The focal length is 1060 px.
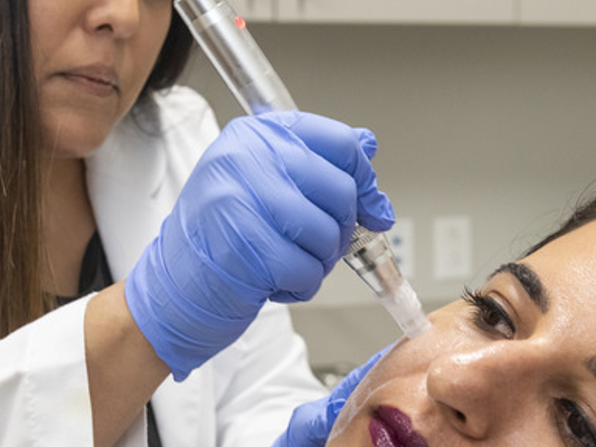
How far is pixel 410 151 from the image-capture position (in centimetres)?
266

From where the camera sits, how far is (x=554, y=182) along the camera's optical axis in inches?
110

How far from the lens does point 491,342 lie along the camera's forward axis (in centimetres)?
104

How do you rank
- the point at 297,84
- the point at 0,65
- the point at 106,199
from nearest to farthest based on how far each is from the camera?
the point at 0,65, the point at 106,199, the point at 297,84

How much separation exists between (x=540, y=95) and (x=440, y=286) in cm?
58

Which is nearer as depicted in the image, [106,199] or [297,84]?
[106,199]

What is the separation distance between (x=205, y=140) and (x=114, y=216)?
291mm

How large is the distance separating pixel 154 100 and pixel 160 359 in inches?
29.2

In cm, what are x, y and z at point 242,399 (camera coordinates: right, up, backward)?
(-8, -26, -157)

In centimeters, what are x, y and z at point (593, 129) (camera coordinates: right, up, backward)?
(78, 25, -283)

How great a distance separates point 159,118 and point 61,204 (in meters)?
0.23

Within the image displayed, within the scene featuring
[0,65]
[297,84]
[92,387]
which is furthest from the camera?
[297,84]

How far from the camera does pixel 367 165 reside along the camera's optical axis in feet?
3.38

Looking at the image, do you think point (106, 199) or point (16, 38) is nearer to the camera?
point (16, 38)

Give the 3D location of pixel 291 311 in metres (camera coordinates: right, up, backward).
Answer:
(-0.02, -0.21, -2.51)

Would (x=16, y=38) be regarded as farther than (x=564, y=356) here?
Yes

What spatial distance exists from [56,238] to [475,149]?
5.00ft

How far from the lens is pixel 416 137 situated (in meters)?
2.67

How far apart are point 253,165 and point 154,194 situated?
0.58 m

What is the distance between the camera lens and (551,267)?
1.06 m

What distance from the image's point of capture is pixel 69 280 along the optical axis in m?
1.42

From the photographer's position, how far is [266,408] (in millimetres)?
1554

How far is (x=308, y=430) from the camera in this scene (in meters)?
1.20
